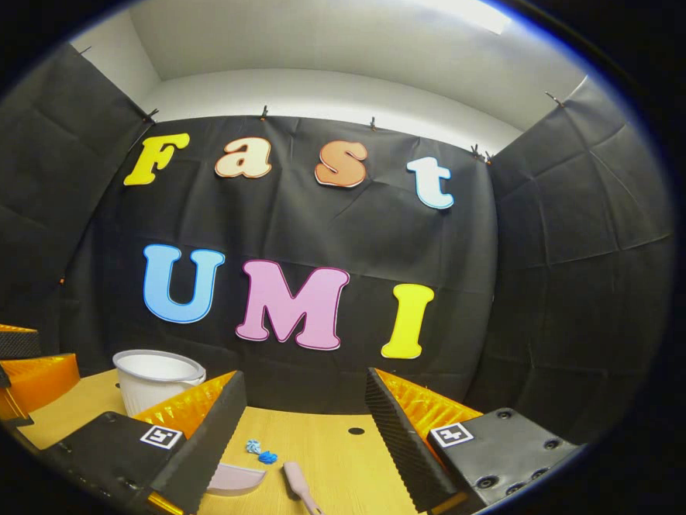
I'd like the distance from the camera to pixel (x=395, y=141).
40.6 inches
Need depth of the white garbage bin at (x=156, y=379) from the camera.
12.7 inches
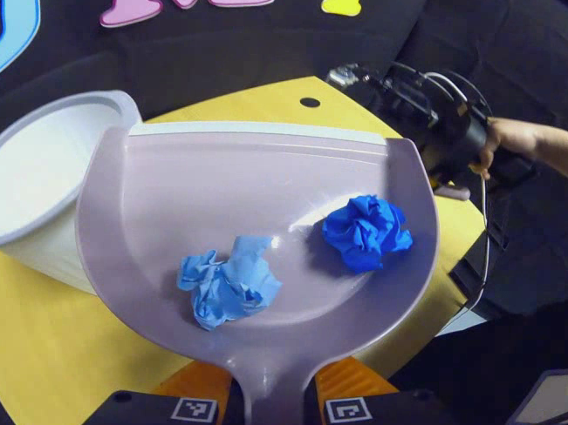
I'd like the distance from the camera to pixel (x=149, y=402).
2.4 inches
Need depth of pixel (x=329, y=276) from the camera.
5.8 inches
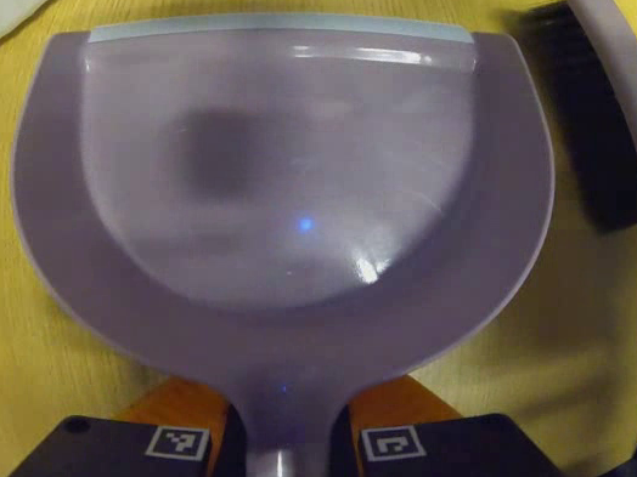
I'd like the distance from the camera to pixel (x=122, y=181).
5.5 inches
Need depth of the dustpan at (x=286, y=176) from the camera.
5.9 inches
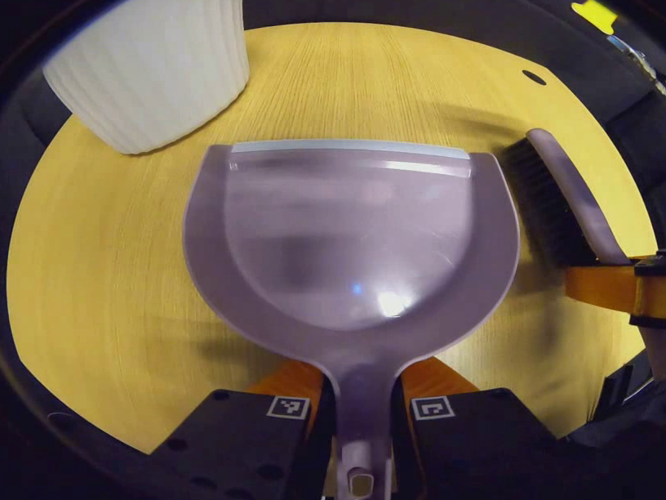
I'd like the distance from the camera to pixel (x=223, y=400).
2.9 inches
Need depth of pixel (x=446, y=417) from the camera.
2.4 inches
